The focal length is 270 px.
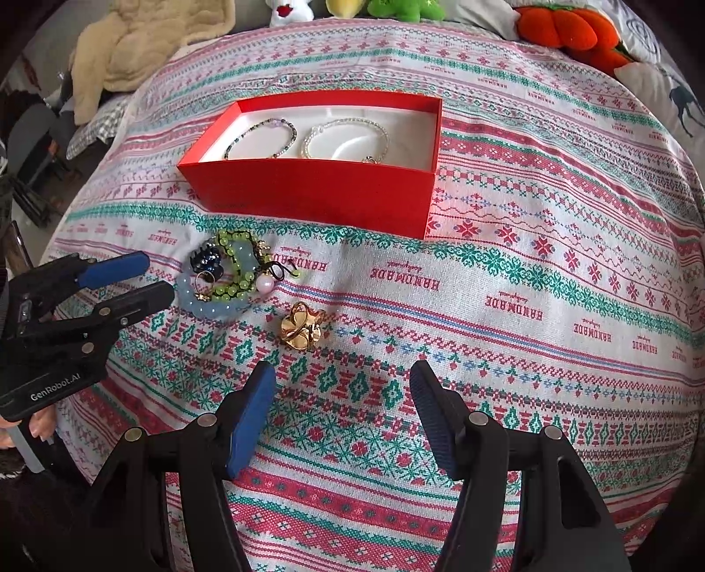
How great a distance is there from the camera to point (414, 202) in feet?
0.456

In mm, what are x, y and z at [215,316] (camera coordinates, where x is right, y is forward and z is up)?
(-89, 170, -13)

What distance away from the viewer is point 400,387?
133 mm

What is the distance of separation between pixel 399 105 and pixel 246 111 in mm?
139

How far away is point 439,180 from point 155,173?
0.289 metres

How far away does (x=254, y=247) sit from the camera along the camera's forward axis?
17.7cm

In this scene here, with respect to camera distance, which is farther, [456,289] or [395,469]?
[456,289]

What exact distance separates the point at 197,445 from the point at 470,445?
3.15 inches

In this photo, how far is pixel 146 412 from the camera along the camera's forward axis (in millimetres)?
137

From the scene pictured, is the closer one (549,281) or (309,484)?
(309,484)

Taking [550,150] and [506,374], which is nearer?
[506,374]

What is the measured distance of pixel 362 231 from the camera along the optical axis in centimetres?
17.0

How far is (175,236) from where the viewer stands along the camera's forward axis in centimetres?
20.1

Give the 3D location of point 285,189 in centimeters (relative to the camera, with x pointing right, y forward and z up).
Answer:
(-3.8, 16.0, 6.9)

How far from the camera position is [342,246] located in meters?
0.173

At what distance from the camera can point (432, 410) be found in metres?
0.085

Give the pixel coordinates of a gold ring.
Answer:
(302, 326)
